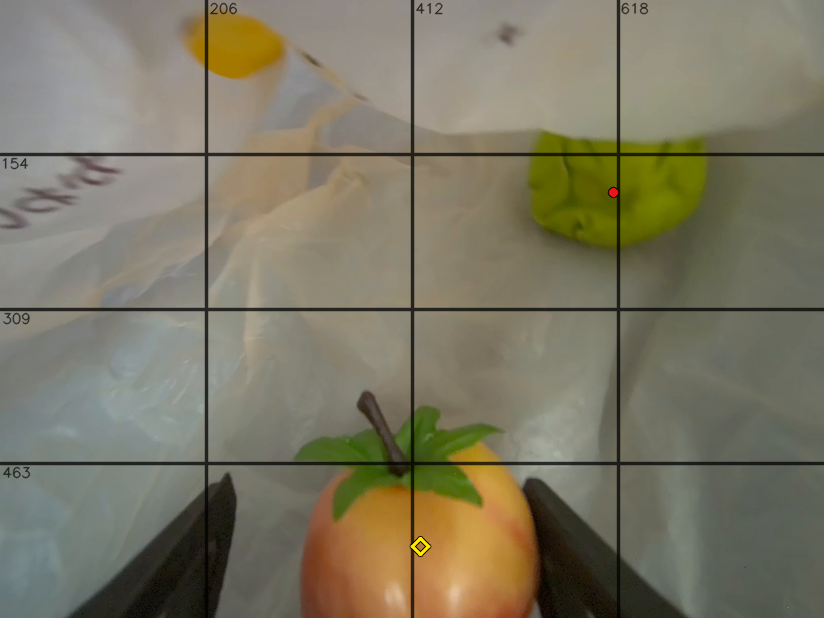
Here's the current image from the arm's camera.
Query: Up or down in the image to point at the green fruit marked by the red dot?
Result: Up, in the image.
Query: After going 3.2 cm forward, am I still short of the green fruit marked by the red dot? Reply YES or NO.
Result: YES
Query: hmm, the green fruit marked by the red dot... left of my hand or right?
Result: Right, I think.
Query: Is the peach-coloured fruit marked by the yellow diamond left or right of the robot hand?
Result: Right for the peach-coloured fruit marked by the yellow diamond.
